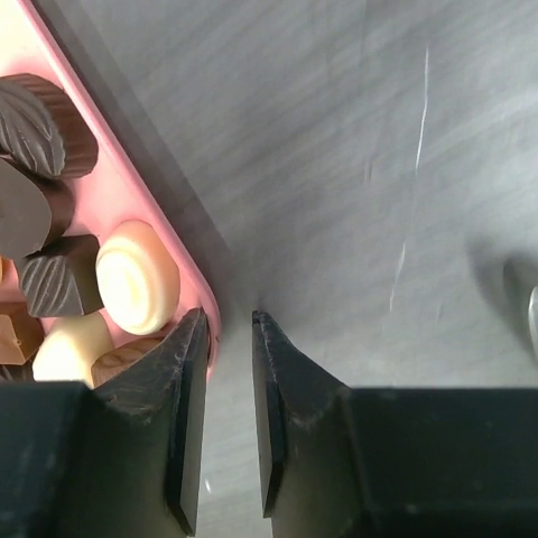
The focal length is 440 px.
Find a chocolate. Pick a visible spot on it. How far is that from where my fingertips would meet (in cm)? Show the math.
Where the fingertips would meet: pixel (231, 321), depth ≈ 14.9 cm
Chocolate: pixel (31, 117), depth ≈ 12.5 cm
Ahead = object depth - fingertip depth = 12.5 - 14.9 = -2.4 cm
Right of the fingertips ≈ -5.7 cm
Down from the fingertips ≈ -6.1 cm
Total distance = sqrt(ahead^2 + right^2 + down^2) = sqrt((-2.4)^2 + (-5.7)^2 + (-6.1)^2) = 8.7 cm
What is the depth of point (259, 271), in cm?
14.4
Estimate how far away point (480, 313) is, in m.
0.13
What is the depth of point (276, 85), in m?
0.12
